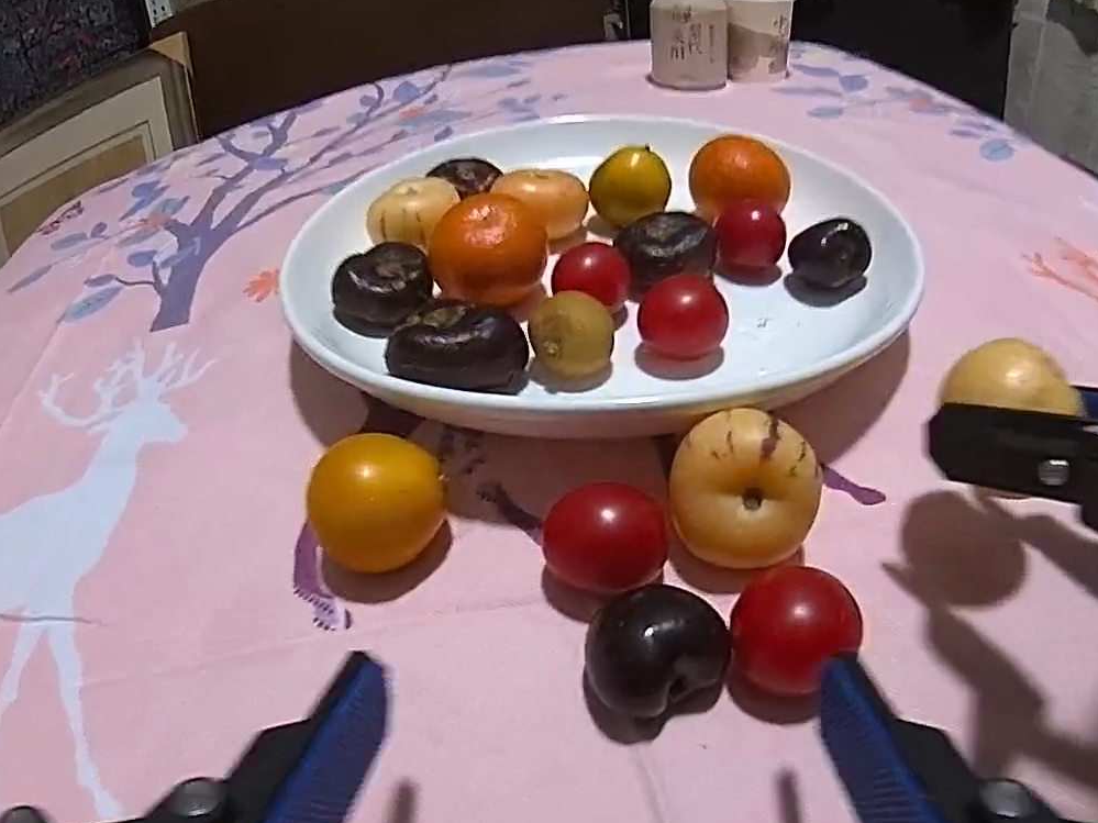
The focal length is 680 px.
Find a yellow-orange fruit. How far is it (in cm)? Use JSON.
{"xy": [375, 502], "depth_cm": 16.3}
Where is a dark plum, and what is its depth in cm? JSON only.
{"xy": [661, 662], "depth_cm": 13.7}
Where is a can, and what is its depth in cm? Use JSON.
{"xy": [690, 35], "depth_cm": 45.0}
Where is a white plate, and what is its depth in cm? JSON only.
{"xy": [787, 343], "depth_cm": 23.0}
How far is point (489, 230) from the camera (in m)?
0.226
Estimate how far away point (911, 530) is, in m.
0.183
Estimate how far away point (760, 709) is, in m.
0.151
